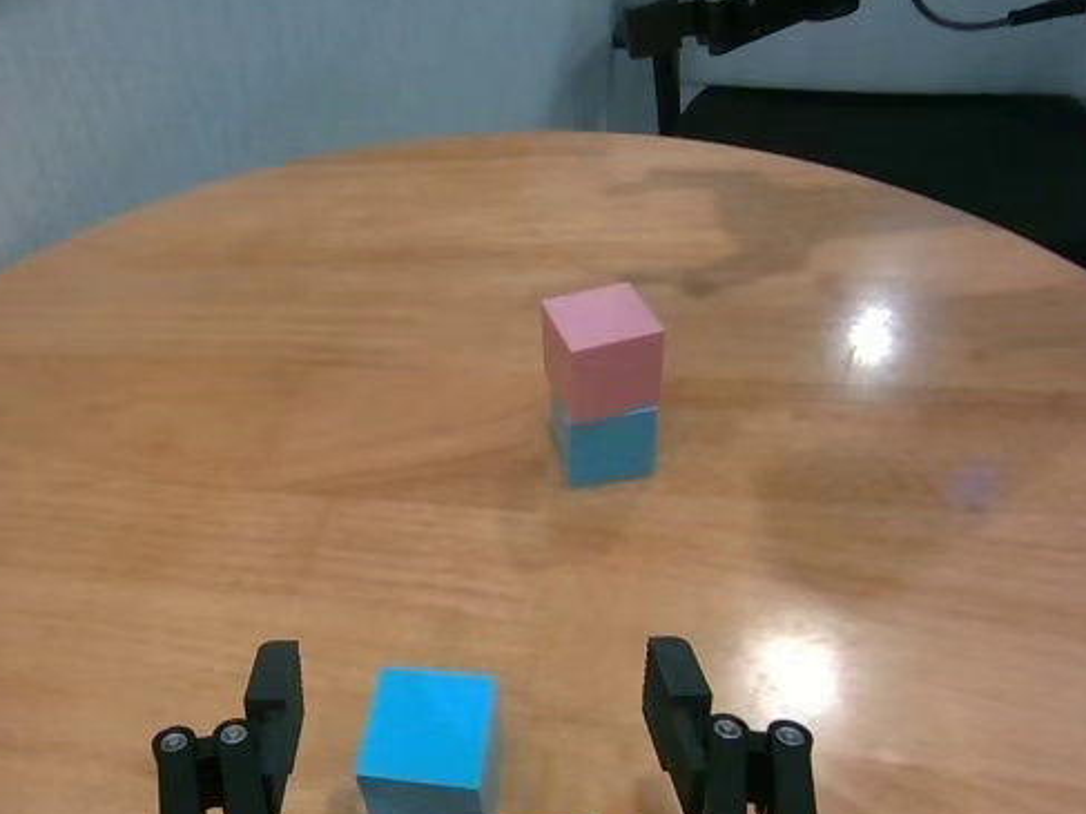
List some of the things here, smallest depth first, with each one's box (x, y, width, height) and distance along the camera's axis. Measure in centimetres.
1. pink cube: [542, 283, 123, 141], 26.5 cm
2. blue cube: [551, 401, 107, 87], 29.3 cm

